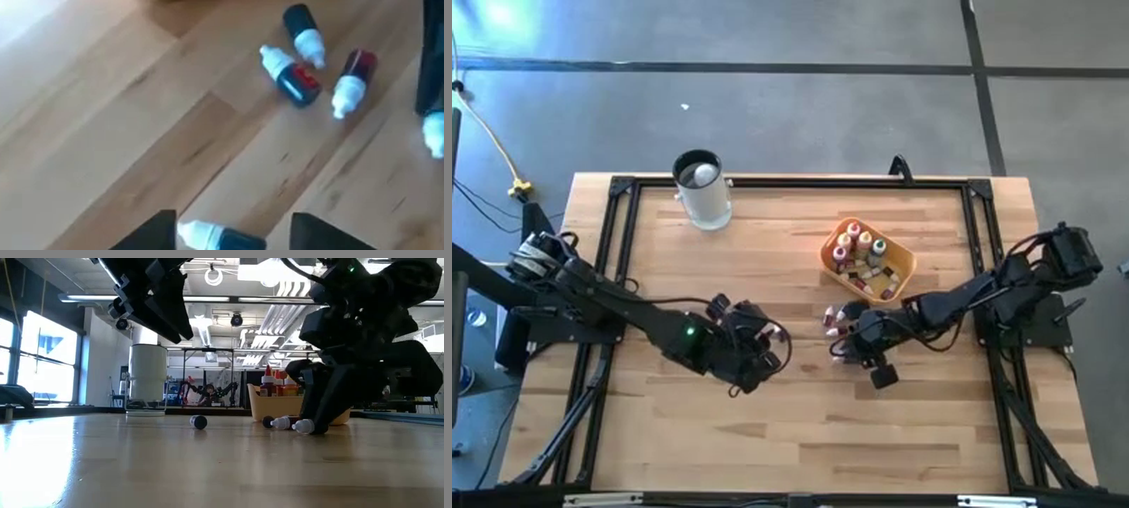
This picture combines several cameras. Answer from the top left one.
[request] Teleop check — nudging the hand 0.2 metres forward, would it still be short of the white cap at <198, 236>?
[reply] No.
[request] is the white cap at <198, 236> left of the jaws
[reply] Yes.
